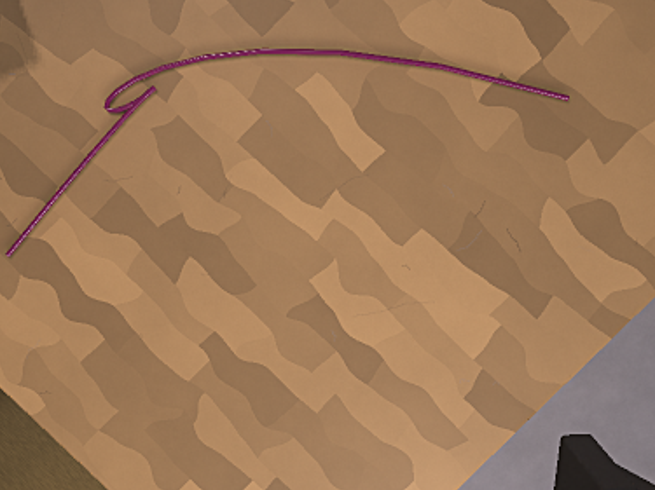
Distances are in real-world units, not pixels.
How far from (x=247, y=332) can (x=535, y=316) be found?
0.165 metres

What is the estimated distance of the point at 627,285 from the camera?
1.291ft

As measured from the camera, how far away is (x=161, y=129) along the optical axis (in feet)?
1.288

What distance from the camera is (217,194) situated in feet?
1.294

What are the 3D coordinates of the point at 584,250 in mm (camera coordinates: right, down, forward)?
(143, 3, 393)

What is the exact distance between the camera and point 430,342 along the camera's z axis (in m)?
0.398

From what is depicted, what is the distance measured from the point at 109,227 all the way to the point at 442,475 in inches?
9.62

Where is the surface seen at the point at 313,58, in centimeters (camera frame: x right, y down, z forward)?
(-0.8, -10.7, 38.8)

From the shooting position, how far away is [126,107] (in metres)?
0.389

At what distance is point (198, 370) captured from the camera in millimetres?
402

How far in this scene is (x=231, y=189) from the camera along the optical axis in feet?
1.293

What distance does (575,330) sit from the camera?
0.396m

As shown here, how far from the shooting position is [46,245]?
39.9cm

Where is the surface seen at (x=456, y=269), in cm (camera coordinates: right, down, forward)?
(7.3, 1.4, 39.5)
